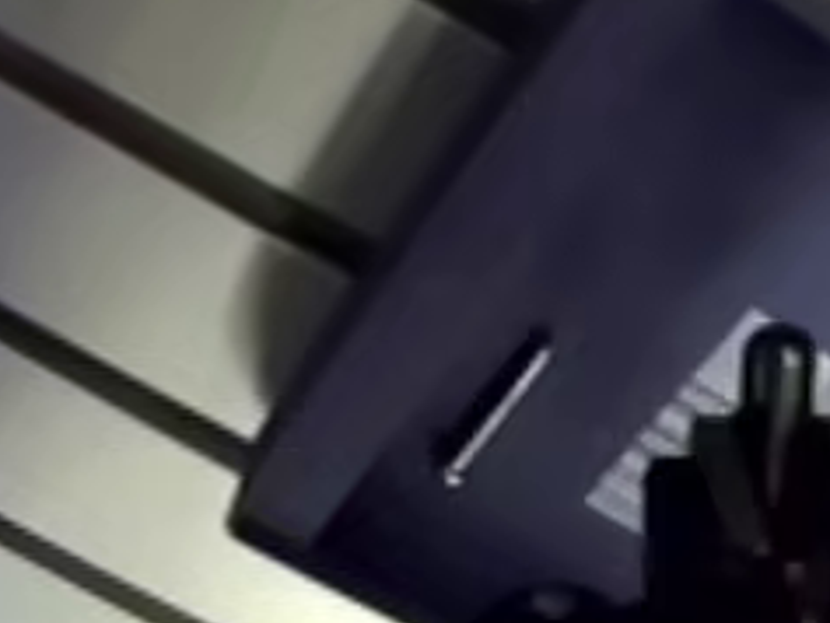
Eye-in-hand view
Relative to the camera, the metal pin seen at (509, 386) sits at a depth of 9 inches.
